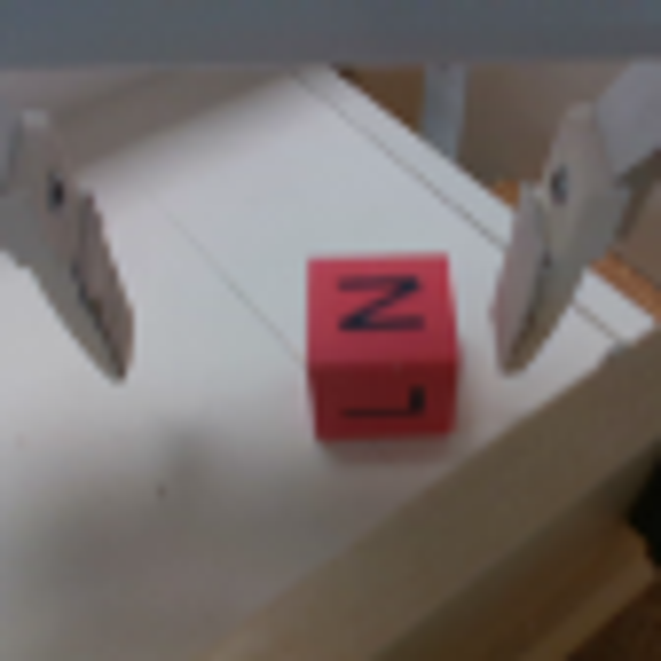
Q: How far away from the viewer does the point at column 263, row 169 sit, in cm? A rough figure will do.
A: ~27 cm
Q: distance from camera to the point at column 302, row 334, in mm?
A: ~228 mm
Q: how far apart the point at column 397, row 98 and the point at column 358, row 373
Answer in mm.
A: ~200 mm
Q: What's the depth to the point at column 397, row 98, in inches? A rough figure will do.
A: ~14 in
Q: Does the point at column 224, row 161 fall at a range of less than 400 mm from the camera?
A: Yes
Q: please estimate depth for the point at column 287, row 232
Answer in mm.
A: ~252 mm
